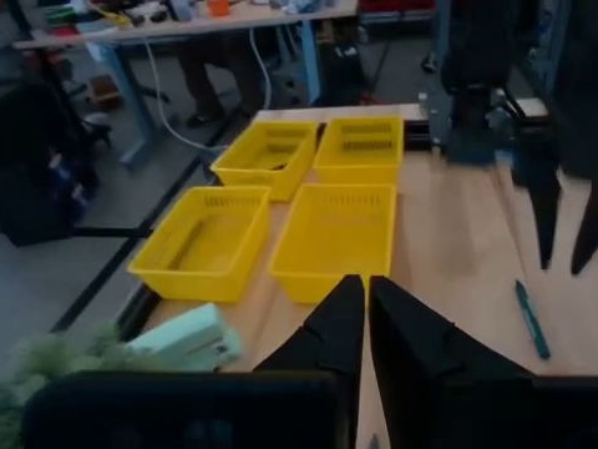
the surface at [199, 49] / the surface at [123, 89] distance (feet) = 2.0
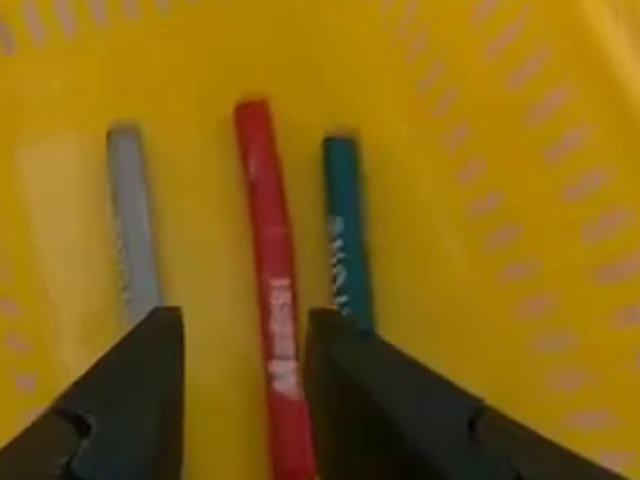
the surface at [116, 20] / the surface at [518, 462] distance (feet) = 0.4
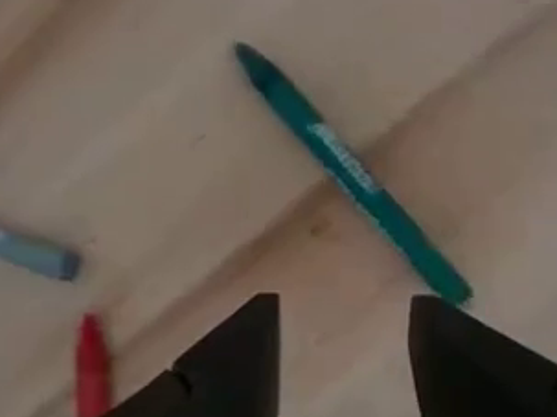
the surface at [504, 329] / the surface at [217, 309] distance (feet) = 0.3
